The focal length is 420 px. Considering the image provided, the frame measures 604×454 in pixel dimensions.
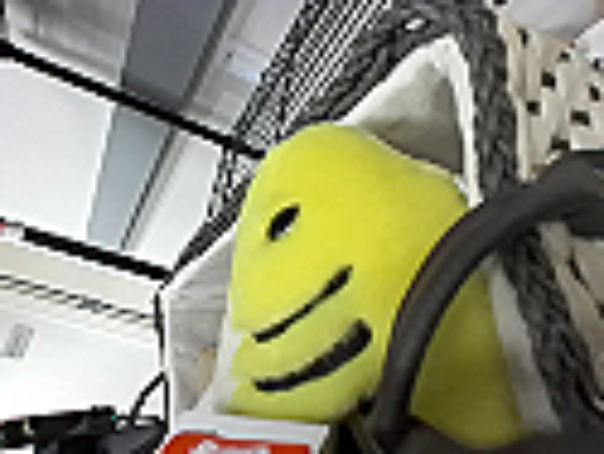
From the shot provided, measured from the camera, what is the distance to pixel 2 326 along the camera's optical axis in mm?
2582

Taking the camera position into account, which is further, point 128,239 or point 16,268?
point 16,268

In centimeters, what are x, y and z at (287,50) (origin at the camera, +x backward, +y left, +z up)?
(-72.1, 2.5, 30.1)

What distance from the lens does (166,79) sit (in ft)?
2.635

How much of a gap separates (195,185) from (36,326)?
2.195 metres

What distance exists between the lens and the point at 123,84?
32.85 inches

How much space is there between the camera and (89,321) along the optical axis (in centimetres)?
279.1

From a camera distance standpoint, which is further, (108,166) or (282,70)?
(108,166)

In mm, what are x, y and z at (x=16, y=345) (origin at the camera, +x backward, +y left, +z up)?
(-2586, 1774, -737)

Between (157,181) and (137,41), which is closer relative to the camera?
(137,41)

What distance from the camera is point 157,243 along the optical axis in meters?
1.523

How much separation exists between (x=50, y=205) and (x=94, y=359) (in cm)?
178.6

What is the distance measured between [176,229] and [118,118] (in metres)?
0.549

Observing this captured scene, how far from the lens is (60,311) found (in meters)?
2.718

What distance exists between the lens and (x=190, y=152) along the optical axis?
1.030 m

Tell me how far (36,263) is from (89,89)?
227.0 centimetres

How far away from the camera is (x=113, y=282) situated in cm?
279.2
